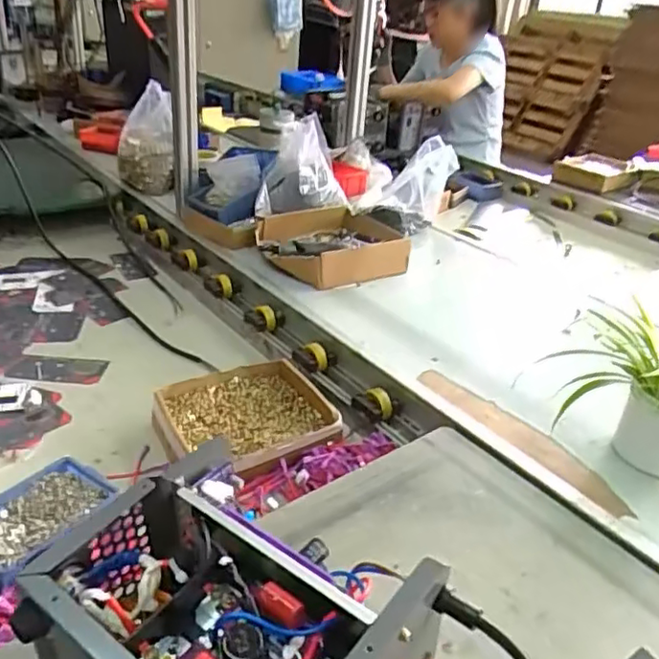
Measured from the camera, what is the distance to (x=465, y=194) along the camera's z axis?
1843 millimetres

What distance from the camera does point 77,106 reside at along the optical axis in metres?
2.023

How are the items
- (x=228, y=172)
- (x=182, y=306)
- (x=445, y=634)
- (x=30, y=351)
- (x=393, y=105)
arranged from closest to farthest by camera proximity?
(x=445, y=634) < (x=30, y=351) < (x=182, y=306) < (x=228, y=172) < (x=393, y=105)

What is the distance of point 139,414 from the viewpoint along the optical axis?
2.870 ft

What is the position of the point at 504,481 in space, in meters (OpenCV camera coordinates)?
(0.200, 0.174, 0.715)

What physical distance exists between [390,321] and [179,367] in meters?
0.348

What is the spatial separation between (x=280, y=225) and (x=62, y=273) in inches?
18.38

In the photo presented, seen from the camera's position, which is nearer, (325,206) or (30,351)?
(30,351)

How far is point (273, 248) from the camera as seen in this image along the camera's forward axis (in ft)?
3.791

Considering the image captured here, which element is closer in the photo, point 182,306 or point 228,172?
point 182,306

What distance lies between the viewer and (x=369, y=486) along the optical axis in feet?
2.256

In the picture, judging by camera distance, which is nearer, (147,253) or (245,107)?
(147,253)

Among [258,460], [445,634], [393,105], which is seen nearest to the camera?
[445,634]

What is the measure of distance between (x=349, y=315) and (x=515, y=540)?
481 millimetres

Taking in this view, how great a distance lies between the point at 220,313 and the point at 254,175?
14.41 inches

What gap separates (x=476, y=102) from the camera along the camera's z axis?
1.964 m

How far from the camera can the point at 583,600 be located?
1.889ft

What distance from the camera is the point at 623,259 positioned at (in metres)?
1.536

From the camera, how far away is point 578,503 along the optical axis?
27.21 inches

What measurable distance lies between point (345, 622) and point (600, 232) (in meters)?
1.558

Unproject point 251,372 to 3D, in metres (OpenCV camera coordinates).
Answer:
(-0.118, 0.064, 0.943)

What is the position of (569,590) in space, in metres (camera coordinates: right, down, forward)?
(0.225, 0.244, 0.584)

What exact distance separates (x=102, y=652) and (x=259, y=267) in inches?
34.42
